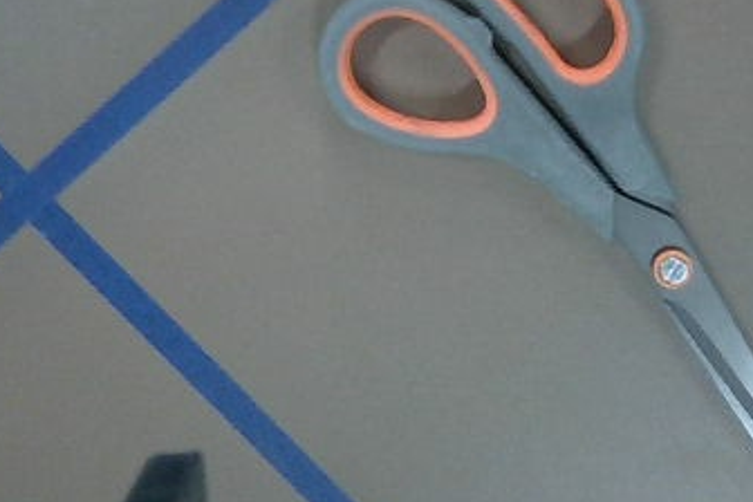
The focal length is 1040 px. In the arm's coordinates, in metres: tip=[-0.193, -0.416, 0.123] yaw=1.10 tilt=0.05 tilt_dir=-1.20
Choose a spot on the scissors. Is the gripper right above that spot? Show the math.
Scissors: at (556, 117)
Going straight down, the gripper lands at: (501, 237)
Offset right in the image ≈ 0.015 m
Offset up in the image ≈ 0.035 m
Image right, in the arm's axes = (cos(yaw), sin(yaw)) = (cos(1.10), sin(1.10)) = (0.454, 0.891)
Image up, in the arm's axes = (-sin(yaw), cos(yaw)) = (-0.891, 0.454)
Move = offset right * image right + offset up * image up = 0.015 * (0.454, 0.891) + 0.035 * (-0.891, 0.454) = (-0.024, 0.029) m
Goal = tip + move = (-0.193, -0.416) + (-0.024, 0.029) = (-0.217, -0.387) m
Distance to move = sqrt((-0.024)^2 + 0.029^2) = 0.038 m
Lined up (within 0.02 m)? 0.038 >= 0.02, so no
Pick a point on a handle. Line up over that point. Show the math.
Handle: at (597, 95)
Going straight down, the gripper lands at: (501, 237)
Offset right in the image ≈ 0.025 m
Offset up in the image ≈ 0.042 m
Image right, in the arm's axes = (cos(yaw), sin(yaw)) = (cos(1.10), sin(1.10)) = (0.454, 0.891)
Image up, in the arm's axes = (-sin(yaw), cos(yaw)) = (-0.891, 0.454)
Move = offset right * image right + offset up * image up = 0.025 * (0.454, 0.891) + 0.042 * (-0.891, 0.454) = (-0.026, 0.041) m
Goal = tip + move = (-0.193, -0.416) + (-0.026, 0.041) = (-0.219, -0.375) m
Distance to move = sqrt((-0.026)^2 + 0.041^2) = 0.049 m
Lined up before the move (within 0.02 m)? 0.049 >= 0.02, so no
